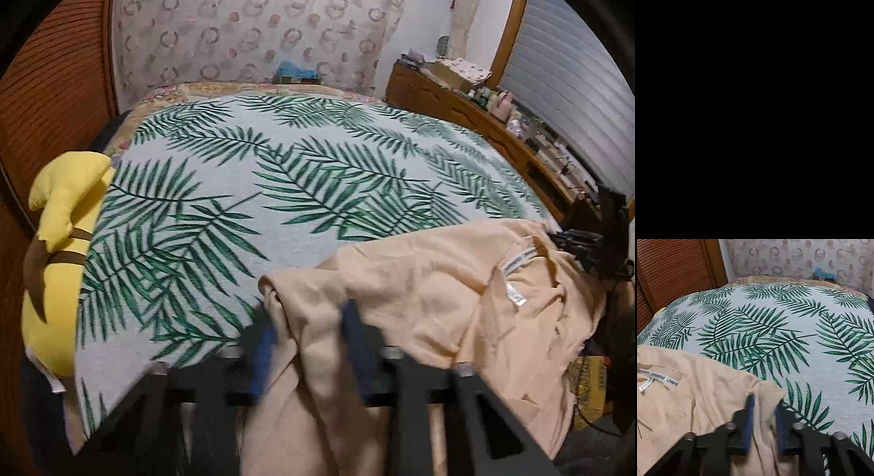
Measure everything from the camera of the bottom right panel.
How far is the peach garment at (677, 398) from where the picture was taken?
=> roughly 5.6 inches
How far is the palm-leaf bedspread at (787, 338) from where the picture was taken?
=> roughly 7.8 inches
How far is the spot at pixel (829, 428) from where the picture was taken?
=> roughly 4.2 inches
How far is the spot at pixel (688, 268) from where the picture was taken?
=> roughly 35.2 inches
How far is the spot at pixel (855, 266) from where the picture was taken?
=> roughly 46.6 inches
